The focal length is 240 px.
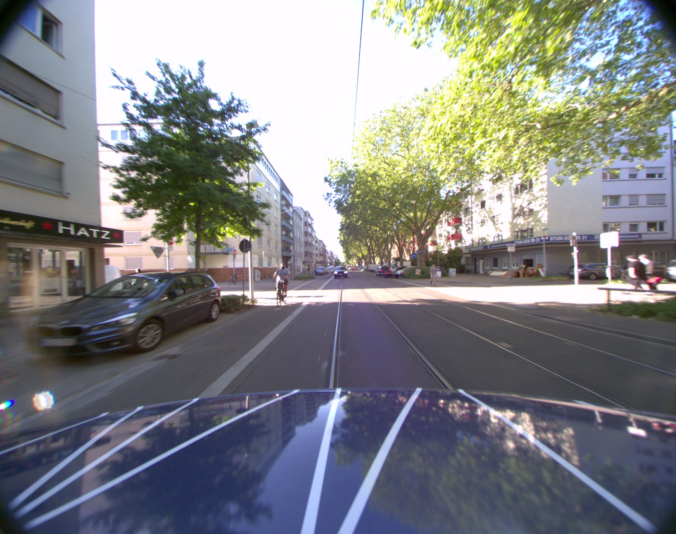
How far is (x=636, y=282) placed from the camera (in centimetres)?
1040

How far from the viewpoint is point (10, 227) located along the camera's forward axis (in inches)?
290

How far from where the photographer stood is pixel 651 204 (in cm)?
2458

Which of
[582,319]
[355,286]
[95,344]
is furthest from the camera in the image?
[355,286]

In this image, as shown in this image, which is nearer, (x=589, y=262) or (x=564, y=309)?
(x=564, y=309)

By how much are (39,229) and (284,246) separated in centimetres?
3405

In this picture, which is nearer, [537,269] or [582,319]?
[582,319]

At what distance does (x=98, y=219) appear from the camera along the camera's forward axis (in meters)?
10.5

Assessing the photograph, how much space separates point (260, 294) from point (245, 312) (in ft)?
21.1

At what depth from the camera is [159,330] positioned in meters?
5.06

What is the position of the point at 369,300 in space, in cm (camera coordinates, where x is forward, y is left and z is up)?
(1193, -152, -155)

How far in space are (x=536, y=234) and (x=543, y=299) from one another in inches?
791

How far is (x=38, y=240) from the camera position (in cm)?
841

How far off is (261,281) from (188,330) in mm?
23340

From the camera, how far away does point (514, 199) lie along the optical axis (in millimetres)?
29457

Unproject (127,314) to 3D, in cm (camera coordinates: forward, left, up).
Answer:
(453, 404, -86)

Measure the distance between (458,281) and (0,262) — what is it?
2824cm

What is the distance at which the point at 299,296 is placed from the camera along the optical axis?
14.0 m

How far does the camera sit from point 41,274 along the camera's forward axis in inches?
343

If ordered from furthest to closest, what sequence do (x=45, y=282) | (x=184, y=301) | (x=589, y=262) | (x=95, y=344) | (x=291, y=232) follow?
(x=291, y=232), (x=589, y=262), (x=45, y=282), (x=184, y=301), (x=95, y=344)

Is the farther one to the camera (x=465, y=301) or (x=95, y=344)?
(x=465, y=301)

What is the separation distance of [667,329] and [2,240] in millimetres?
18626

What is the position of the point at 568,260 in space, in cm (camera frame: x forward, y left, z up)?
(2448, -2360, 98)
